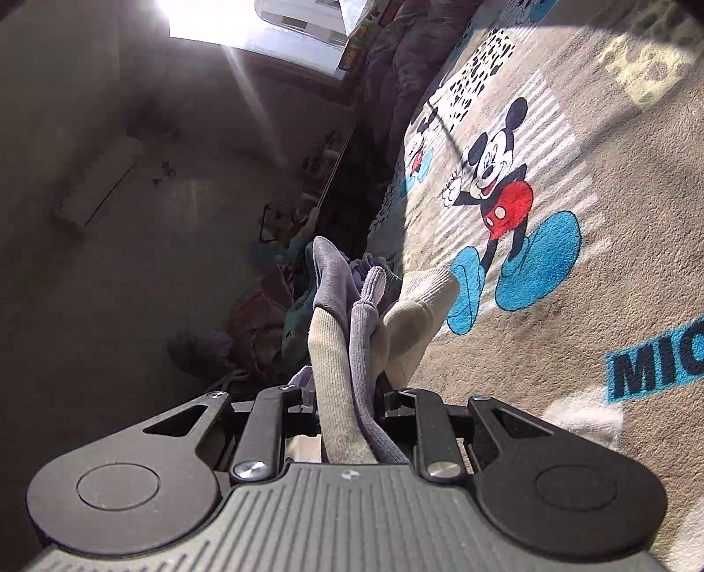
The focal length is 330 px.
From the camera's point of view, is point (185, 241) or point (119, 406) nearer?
point (119, 406)

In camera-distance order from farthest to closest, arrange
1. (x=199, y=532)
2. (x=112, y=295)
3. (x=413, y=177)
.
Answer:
1. (x=112, y=295)
2. (x=413, y=177)
3. (x=199, y=532)

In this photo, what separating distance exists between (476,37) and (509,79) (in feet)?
1.582

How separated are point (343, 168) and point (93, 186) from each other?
67.80 inches

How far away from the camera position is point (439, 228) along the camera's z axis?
51.5 centimetres

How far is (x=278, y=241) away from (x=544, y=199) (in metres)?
1.711

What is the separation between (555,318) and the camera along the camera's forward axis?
21.7 centimetres

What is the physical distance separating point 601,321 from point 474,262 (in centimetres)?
21.3

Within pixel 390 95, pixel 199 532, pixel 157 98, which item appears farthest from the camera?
pixel 157 98

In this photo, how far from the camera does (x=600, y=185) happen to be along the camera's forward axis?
0.198m

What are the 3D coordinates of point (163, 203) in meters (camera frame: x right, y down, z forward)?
(-1.238, -0.629, 1.886)

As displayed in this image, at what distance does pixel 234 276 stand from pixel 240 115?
1.105 m

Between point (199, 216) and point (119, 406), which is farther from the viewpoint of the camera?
point (199, 216)

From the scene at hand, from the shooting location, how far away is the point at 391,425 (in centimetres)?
9.8

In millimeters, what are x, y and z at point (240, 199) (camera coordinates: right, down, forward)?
(-717, -657, 2054)

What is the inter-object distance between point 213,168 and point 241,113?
1.494 ft

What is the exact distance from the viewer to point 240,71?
1596mm

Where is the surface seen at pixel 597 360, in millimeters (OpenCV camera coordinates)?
(161, 41, 164)

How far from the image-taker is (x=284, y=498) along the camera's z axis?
4.8 centimetres

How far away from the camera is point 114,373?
4.637 feet

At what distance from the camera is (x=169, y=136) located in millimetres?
2061

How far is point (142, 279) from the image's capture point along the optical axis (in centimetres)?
166.7

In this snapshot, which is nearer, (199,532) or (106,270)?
(199,532)
